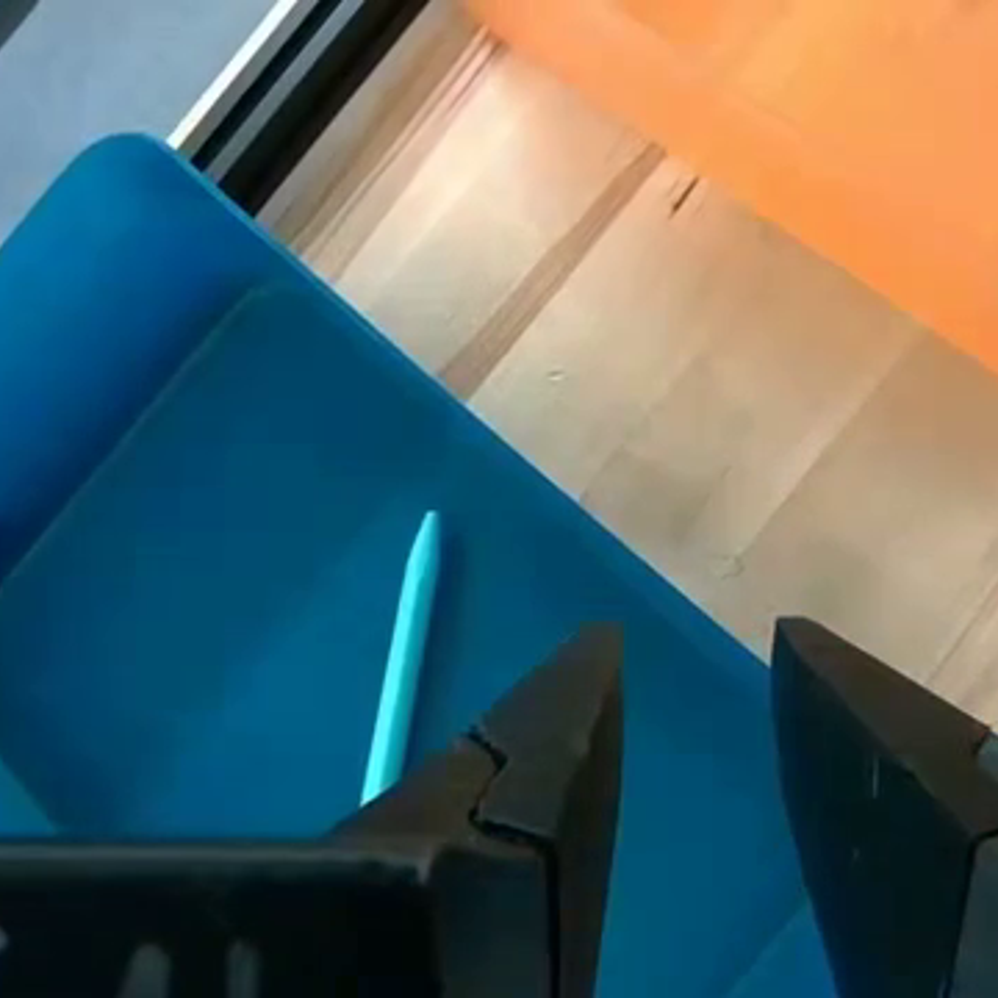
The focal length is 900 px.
### in gripper frame, up/down to the light blue stick at (x=397, y=666)? I need it in mm. Use signs: + is up.
-68

### Please say if the light blue stick at (x=397, y=666) is on the left or right of the tool.
left

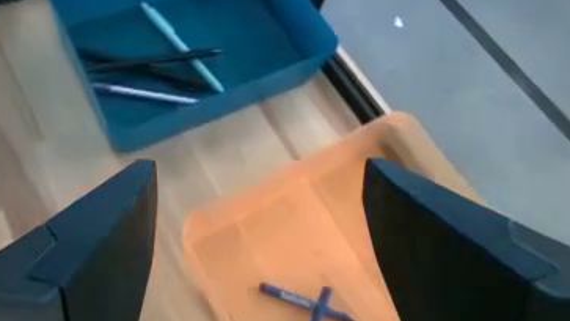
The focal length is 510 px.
### in gripper frame, up/down to the orange bin at (x=336, y=233)? I need it in mm. Count up as positive.
-243

### Please say if the orange bin at (x=336, y=233) is on the left or right of the tool.
right

